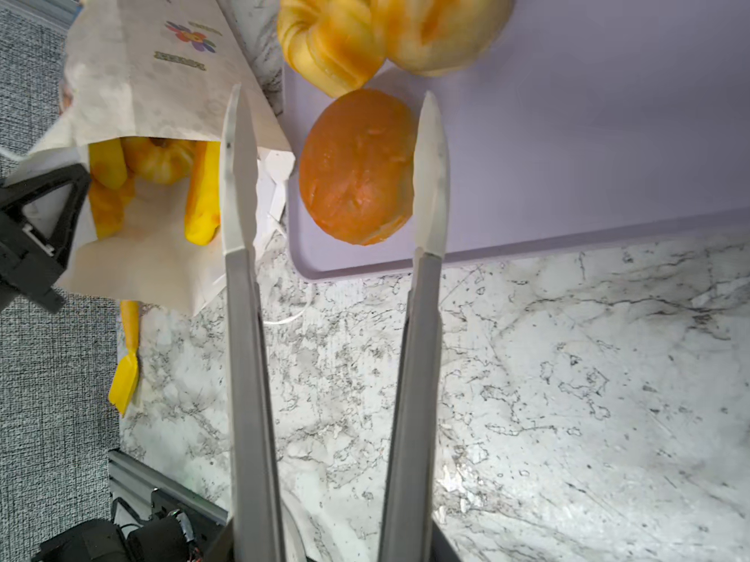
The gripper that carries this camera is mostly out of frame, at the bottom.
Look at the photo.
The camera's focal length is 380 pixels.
> How far off is the lilac tray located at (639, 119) from the fingertips in each gripper direction?
(A) right by 14.4 cm; up by 8.8 cm; forward by 13.4 cm
(B) left by 14.4 cm; down by 8.8 cm; forward by 13.4 cm
(C) right by 14.4 cm; down by 8.8 cm; forward by 13.4 cm
(D) left by 14.4 cm; up by 8.8 cm; forward by 13.4 cm
A
